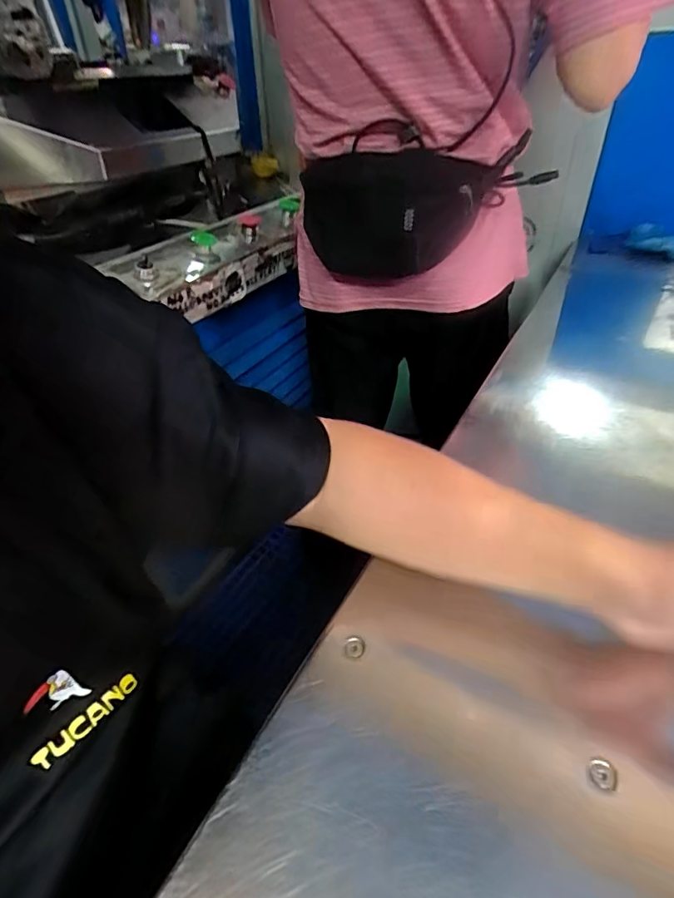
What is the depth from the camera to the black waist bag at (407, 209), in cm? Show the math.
Edges: (300, 183), (489, 183)
Real span across the view: about 26.5 cm
Apparent span = 489 - 300 = 189 px
Focal length: about 490 px
Depth = focal length * real span / apparent span = 490 * 26.5 / 189 = 68.7 cm
